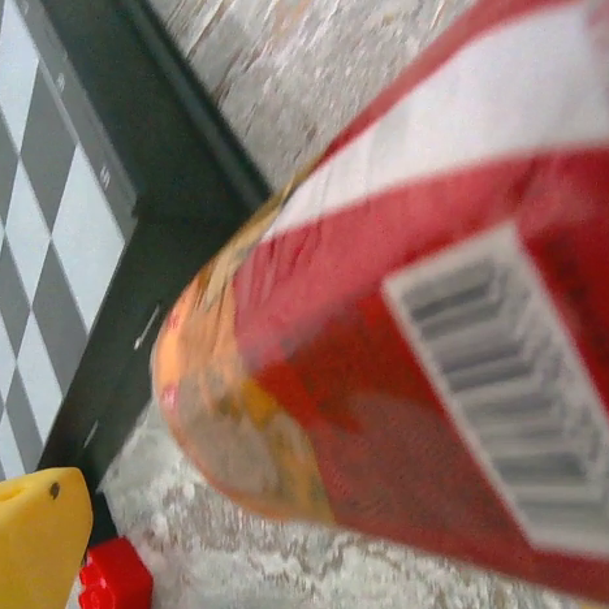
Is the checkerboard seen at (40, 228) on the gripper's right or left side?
left
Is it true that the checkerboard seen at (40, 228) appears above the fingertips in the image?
yes
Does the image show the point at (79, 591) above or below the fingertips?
below
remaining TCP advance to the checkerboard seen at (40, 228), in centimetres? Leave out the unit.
10.1
